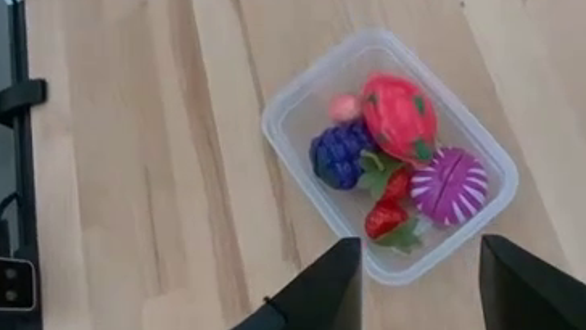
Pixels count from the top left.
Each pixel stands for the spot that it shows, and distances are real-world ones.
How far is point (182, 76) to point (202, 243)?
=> About 15.9 cm apart.
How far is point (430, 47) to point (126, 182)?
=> About 29.0 cm, straight-line.
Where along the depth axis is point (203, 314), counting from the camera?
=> Maybe 42.2 cm.
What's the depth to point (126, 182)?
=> Somewhere near 48.4 cm.
